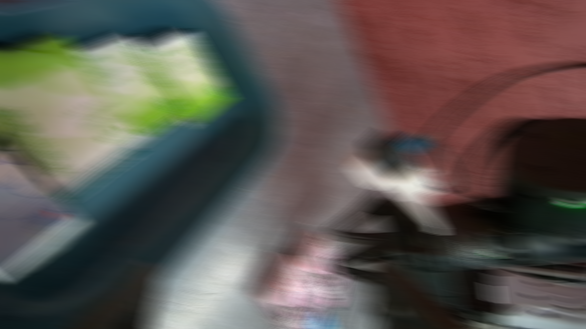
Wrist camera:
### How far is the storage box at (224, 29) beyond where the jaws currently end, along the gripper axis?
The along-axis distance from the fingertips to the storage box at (224, 29) works out to 0.179 metres.

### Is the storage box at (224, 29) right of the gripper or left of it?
To bring the tool in line with the storage box at (224, 29), nudge it left.

